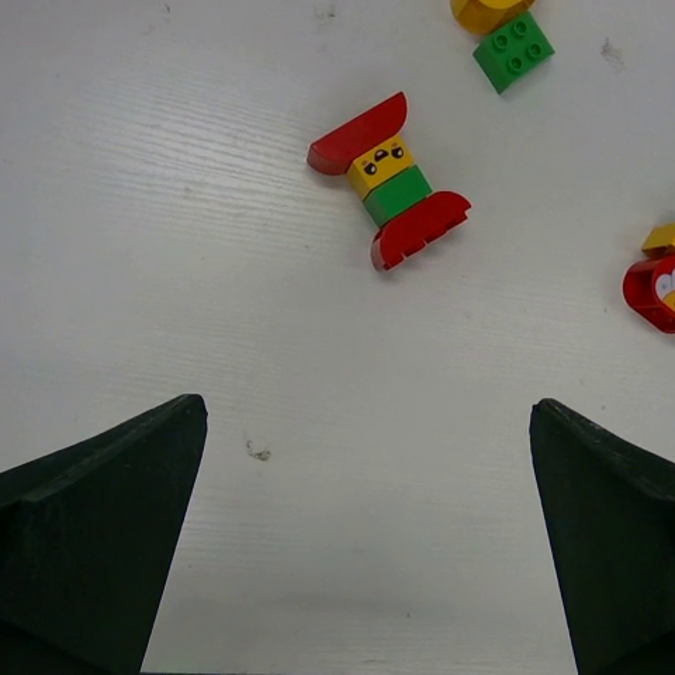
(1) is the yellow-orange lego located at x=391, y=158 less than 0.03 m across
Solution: Yes
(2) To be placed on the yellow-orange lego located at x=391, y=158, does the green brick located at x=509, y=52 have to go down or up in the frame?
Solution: Down
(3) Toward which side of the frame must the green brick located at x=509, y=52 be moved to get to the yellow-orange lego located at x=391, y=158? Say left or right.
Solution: Left
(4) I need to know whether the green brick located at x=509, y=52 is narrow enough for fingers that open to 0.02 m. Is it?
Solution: No
